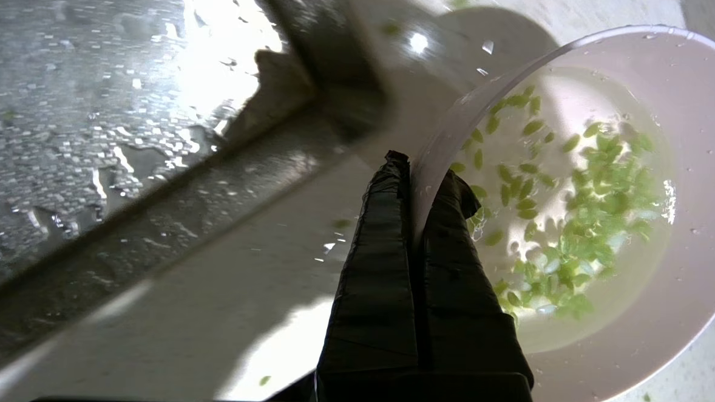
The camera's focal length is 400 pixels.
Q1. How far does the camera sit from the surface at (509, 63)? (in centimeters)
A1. 22.6 cm.

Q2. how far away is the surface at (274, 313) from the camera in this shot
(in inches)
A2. 9.2 in.

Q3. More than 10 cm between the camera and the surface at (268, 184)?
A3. Yes.

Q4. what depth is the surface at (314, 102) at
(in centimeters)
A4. 21.7 cm.

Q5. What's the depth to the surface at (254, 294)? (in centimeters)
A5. 22.8 cm.

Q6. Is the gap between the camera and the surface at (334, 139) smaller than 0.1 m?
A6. No.

